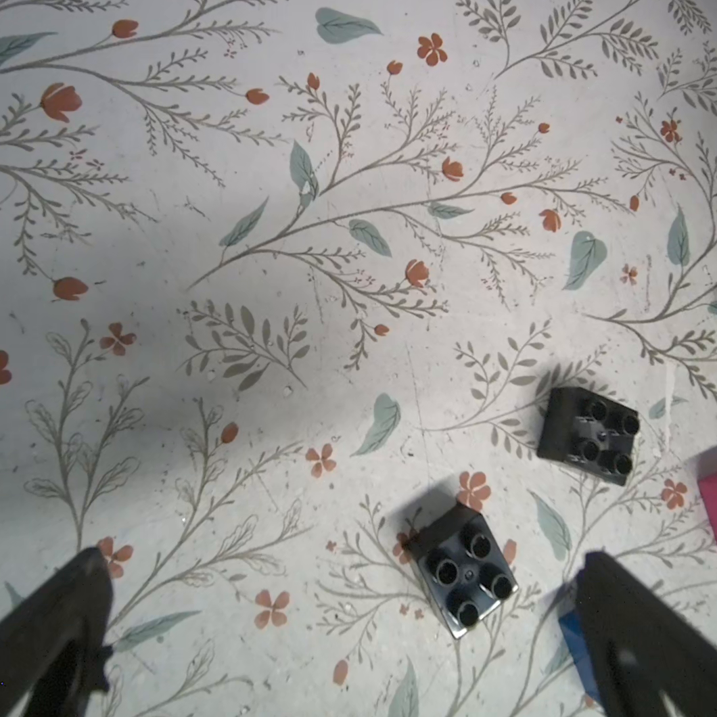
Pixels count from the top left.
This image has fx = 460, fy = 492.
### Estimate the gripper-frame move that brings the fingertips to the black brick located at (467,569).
right: 0.043 meters; down: 0.071 meters; forward: 0.052 meters

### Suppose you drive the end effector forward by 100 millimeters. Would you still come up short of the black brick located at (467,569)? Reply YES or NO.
NO

